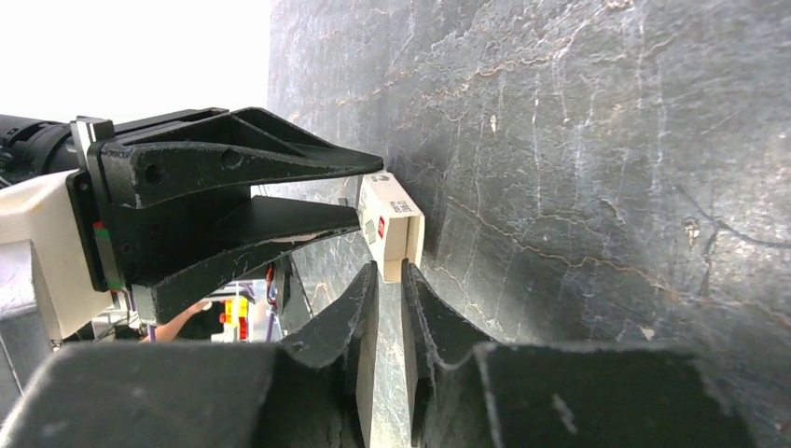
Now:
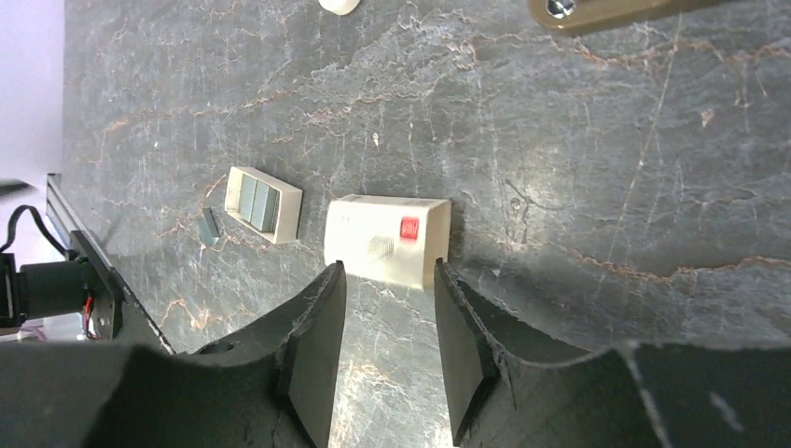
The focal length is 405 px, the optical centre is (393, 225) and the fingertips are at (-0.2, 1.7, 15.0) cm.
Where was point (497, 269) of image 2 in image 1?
[649, 328]
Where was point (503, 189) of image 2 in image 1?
[670, 200]
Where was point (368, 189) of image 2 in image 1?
[482, 189]
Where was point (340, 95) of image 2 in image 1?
[458, 70]
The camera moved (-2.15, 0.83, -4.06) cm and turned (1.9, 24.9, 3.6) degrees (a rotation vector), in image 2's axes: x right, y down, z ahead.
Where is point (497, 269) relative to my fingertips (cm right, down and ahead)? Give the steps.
Match in image 1: (649, 328)
Lens distortion: small
Corrected for the turn = (649, 328) rotated by (-1.9, -24.9, -3.6) degrees = (452, 317)
Disparity in y = 317 - 269 = 48 px
Pixels from centre = 317 - 225 = 92 px
Depth = (focal length * move down - pixels from centre * move ahead) / disparity = (405 * 0.83 - 92 * (-4.06)) / 48 = (336.15 - (-373.52)) / 48 = 709.67 / 48 = 14.8 cm
Right of the camera = (x - centre x) * depth / focal length = (497 - 393) * 14.8 / 405 = 3.8 cm
Down from the camera = (y - centre y) * depth / focal length = (269 - 225) * 14.8 / 405 = 1.6 cm
Offset = (right, down, depth) - fingertips = (3.8, 1.6, 14.8) - (-0.2, 1.7, 15.0) = (4.0, -0.1, -0.2) cm
Would the fingertips close on that exact spot? maybe
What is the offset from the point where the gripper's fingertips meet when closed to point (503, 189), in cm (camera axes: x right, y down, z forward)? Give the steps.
Match in image 1: (670, 200)
Lens distortion: small
Corrected for the turn = (670, 200) rotated by (-1.9, -24.9, -3.6) degrees = (459, 207)
Disparity in x = 459 - 503 = -44 px
Pixels from centre = 459 - 393 = 66 px
Depth = (focal length * move right - pixels from centre * move ahead) / disparity = (405 * (-2.15) - 66 * (-4.06)) / (-44) = (-870.75 - (-267.96)) / (-44) = -602.79 / (-44) = 13.7 cm
Right of the camera = (x - centre x) * depth / focal length = (503 - 393) * 13.7 / 405 = 3.7 cm
Down from the camera = (y - centre y) * depth / focal length = (189 - 225) * 13.7 / 405 = -1.2 cm
Offset = (right, down, depth) - fingertips = (3.7, -1.2, 13.7) - (-0.2, 1.7, 15.0) = (3.9, -2.9, -1.3) cm
Would the fingertips close on that exact spot? no
